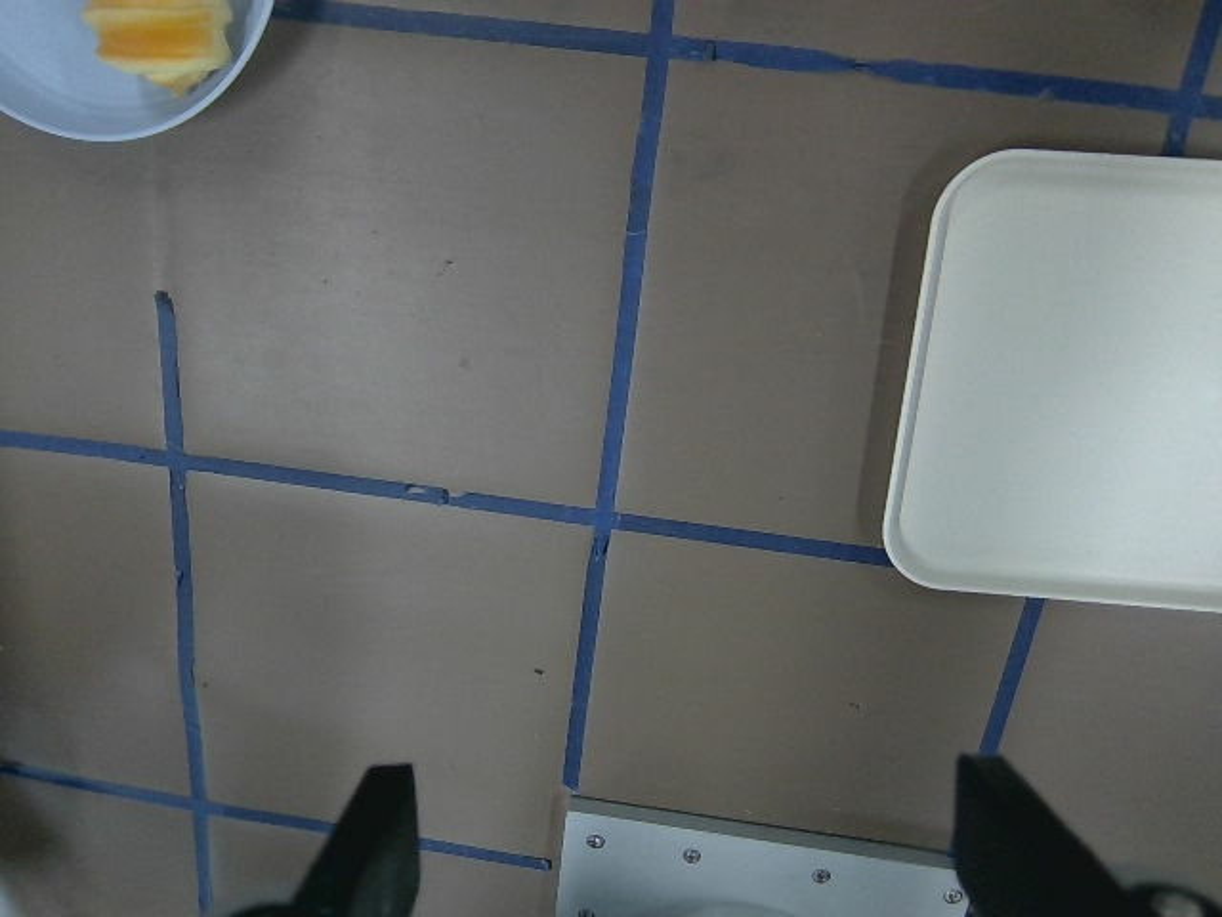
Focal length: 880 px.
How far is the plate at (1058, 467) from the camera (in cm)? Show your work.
Physical span ≈ 22.5 cm
Opposite edges: (1051, 596), (1077, 154)
Span in pixels = √((1077 - 1051)² + (596 - 154)²) = 443 px
Depth = focal length × physical span / span in pixels = 880 × 22.5 / 443 = 44.7 cm
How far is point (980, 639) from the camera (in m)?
0.49
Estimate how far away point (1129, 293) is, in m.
0.42
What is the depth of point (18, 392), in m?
0.50
